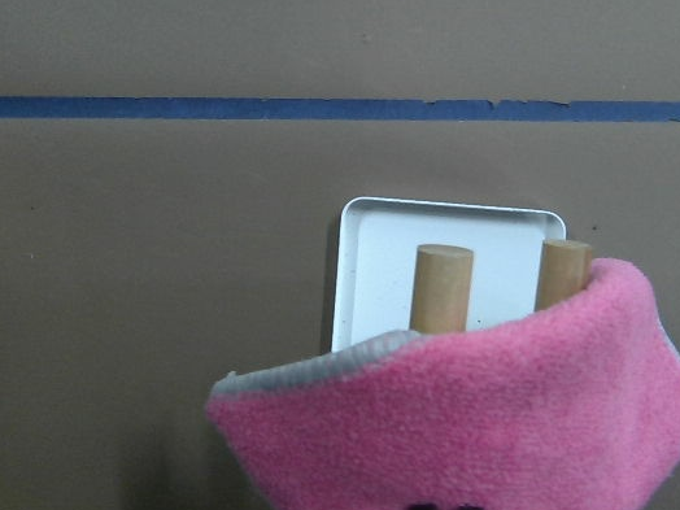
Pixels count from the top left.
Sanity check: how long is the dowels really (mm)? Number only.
23
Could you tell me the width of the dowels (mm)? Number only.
15
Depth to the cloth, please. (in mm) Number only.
154
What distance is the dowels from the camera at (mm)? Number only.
152
